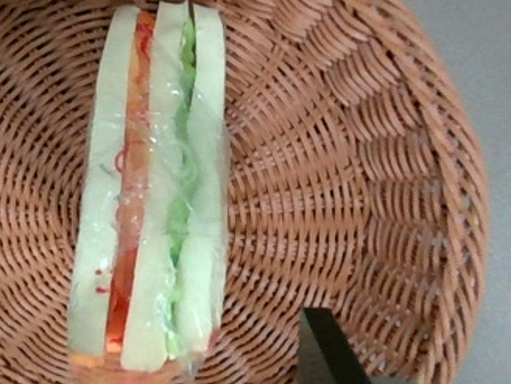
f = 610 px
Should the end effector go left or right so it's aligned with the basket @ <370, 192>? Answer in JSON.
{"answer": "right"}
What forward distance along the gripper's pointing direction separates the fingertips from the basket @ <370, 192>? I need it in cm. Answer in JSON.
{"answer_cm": 11.8}
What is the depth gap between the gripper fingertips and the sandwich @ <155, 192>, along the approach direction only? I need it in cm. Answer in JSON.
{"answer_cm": 4.5}
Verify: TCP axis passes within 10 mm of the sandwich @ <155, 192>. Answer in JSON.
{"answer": false}
